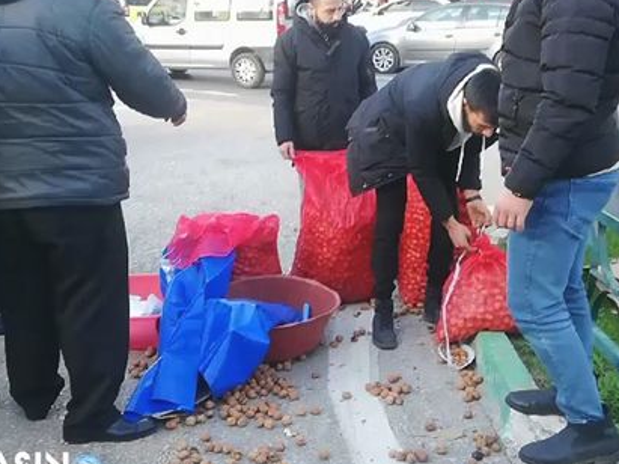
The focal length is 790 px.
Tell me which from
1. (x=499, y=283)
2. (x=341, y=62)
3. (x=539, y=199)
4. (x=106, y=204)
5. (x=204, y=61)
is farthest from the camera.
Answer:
(x=204, y=61)

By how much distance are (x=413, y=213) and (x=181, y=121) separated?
1.39m

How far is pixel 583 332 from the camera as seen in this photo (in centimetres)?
269

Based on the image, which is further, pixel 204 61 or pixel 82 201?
pixel 204 61

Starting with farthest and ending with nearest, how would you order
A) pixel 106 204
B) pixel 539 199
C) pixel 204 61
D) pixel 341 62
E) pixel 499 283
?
pixel 204 61
pixel 341 62
pixel 499 283
pixel 106 204
pixel 539 199

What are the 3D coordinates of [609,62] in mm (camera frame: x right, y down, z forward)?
(834, -472, 2165)

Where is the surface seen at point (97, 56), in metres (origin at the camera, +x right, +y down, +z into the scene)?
(-0.70, -0.58, 2.61)

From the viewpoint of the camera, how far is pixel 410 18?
15.0 meters

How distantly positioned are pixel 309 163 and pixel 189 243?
89 centimetres

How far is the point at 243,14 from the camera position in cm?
1287

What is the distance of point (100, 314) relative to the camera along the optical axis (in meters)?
2.86

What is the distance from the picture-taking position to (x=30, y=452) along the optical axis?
2941mm

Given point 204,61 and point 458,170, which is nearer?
point 458,170

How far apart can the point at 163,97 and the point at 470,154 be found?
142 centimetres

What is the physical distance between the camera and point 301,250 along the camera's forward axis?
412cm

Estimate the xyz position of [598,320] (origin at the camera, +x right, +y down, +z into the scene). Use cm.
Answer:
(133, 41, 361)

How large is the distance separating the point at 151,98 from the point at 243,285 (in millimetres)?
1309

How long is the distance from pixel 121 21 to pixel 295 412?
5.43 feet

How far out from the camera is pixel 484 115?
2785 millimetres

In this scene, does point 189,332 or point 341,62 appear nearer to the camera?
point 189,332

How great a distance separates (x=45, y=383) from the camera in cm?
313

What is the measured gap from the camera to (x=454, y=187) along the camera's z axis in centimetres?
362

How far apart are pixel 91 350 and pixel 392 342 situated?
4.73 ft
